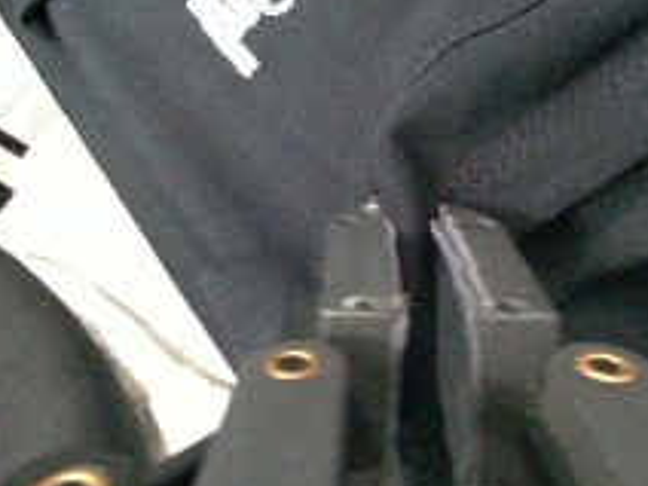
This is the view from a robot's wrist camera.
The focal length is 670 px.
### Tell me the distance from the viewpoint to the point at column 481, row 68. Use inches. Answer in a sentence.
Measured from the camera, the point at column 481, row 68 is 3.4 inches away.

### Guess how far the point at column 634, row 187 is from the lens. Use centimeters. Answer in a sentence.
The distance between the lens and the point at column 634, row 187 is 8.2 centimeters.

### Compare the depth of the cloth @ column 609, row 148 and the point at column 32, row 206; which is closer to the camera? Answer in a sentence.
The cloth @ column 609, row 148 and the point at column 32, row 206 differ in depth, and the closer of them is the cloth @ column 609, row 148.

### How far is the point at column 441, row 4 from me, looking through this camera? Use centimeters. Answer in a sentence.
From where the picture was taken, the point at column 441, row 4 is about 9.3 centimeters away.

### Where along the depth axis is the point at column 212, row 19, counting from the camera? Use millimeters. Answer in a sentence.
The camera sees the point at column 212, row 19 at a depth of 137 millimeters.

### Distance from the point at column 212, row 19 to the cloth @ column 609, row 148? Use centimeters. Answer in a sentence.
A string stretched from the cloth @ column 609, row 148 to the point at column 212, row 19 would measure 8.9 centimeters.

